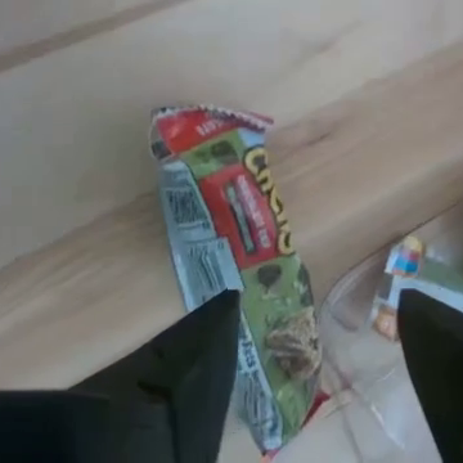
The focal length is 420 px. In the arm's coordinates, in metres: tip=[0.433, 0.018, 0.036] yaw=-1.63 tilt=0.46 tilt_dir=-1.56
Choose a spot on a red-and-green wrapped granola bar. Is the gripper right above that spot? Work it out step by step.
Red-and-green wrapped granola bar: at (241, 278)
Where the gripper would land: (286, 276)
Offset right in the picture ≈ -0.014 m
Offset up in the picture ≈ 0.002 m
Picture right, in the arm's axes = (cos(yaw), sin(yaw)) = (cos(-1.63), sin(-1.63)) = (-0.059, -0.998)
Picture up, in the arm's axes = (-sin(yaw), cos(yaw)) = (0.998, -0.059)
Move = offset right × picture right + offset up × picture up = -0.014 × (-0.059, -0.998) + 0.002 × (0.998, -0.059) = (0.003, 0.014) m
Target = tip + move = (0.433, 0.018) + (0.003, 0.014) = (0.436, 0.032) m
Distance to move = √(0.003² + 0.014²) = 0.014 m
Lined up (within 0.02 m)? 0.014 < 0.02, so yes
